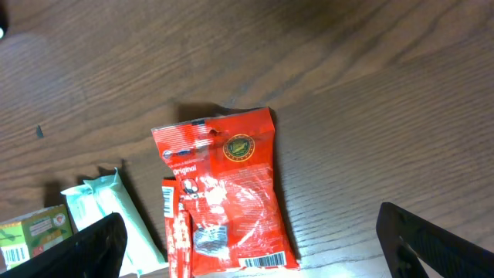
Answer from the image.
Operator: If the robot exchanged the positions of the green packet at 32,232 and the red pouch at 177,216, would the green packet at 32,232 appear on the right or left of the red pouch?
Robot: right
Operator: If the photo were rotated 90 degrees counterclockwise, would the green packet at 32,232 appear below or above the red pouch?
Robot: below
